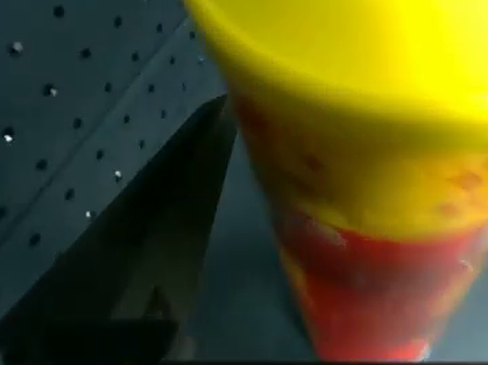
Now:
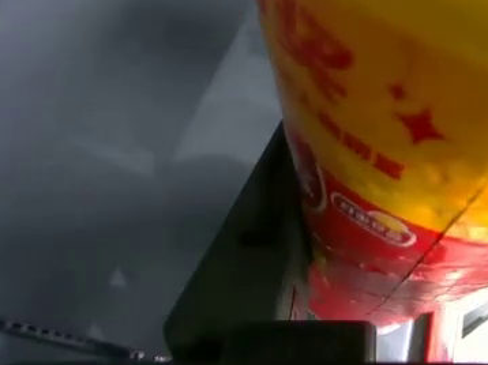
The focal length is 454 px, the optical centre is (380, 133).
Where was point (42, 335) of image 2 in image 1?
out of view
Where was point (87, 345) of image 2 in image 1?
out of view
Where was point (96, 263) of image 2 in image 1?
out of view
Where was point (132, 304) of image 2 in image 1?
out of view
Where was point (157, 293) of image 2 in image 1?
out of view
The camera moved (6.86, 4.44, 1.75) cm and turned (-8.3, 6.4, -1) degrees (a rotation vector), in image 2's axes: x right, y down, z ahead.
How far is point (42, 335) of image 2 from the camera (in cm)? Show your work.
Match in image 1: out of view, so can't triangulate
Estimated depth: about 18.3 cm
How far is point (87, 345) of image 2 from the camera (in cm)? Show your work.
Match in image 1: out of view, so can't triangulate
Estimated depth: about 18.4 cm
